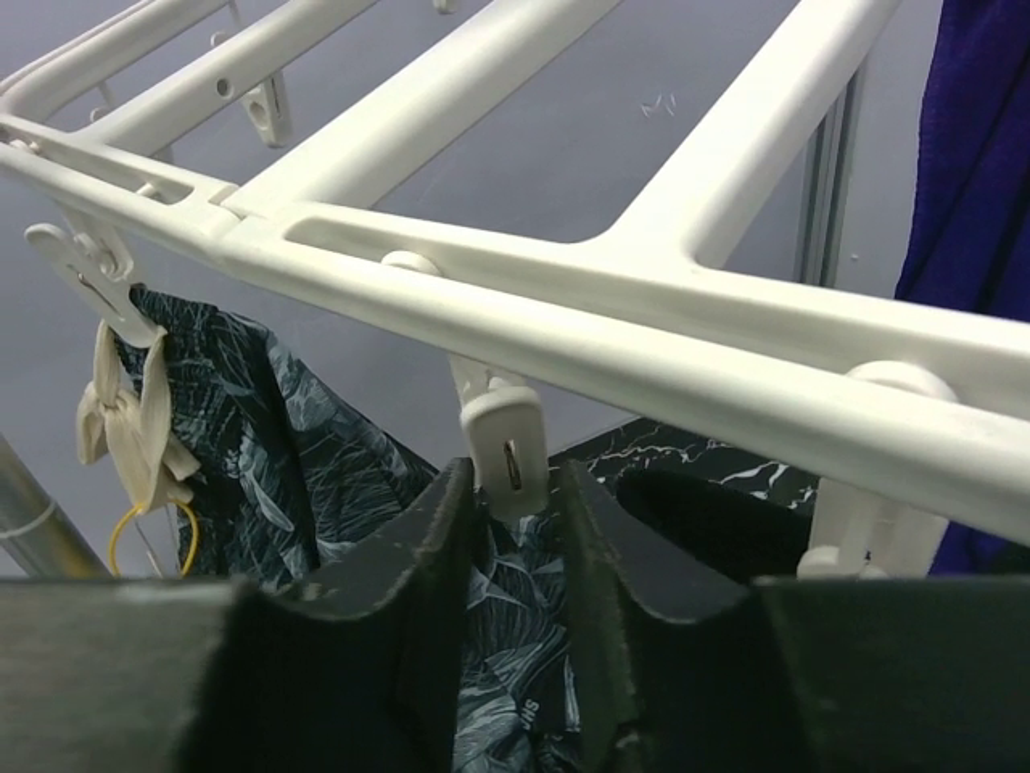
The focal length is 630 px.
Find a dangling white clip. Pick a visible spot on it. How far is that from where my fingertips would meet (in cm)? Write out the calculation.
Where the fingertips would meet: pixel (513, 475), depth: about 14.9 cm
Dangling white clip: pixel (502, 411), depth: about 11.6 cm
Ahead = object depth - fingertip depth = 11.6 - 14.9 = -3.3 cm
Right of the fingertips: about -0.2 cm
Down from the fingertips: about -1.6 cm
Distance = sqrt(ahead^2 + right^2 + down^2) = sqrt((-3.3)^2 + (-0.2)^2 + (-1.6)^2) = 3.7 cm
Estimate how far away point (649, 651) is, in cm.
5.1
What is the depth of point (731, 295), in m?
0.085
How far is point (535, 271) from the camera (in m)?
0.105
